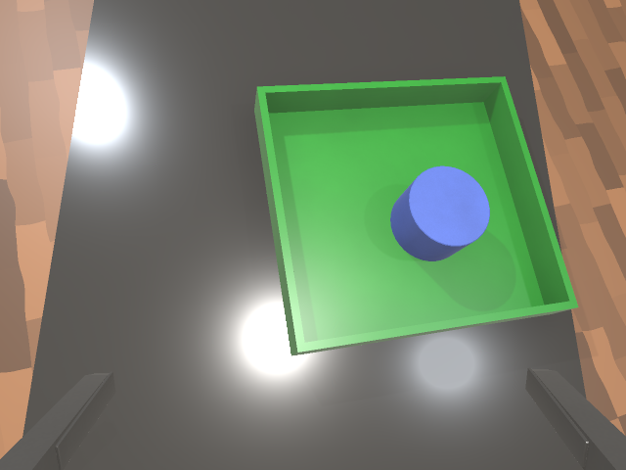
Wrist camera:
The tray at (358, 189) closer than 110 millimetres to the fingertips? no
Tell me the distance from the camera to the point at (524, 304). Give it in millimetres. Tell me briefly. It's roughly 377 millimetres from the lens.
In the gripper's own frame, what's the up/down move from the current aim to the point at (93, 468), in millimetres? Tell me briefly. 145 millimetres down.
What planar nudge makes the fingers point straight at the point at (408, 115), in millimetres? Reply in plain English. 76 millimetres to the right and 56 millimetres up, then it's aligned.
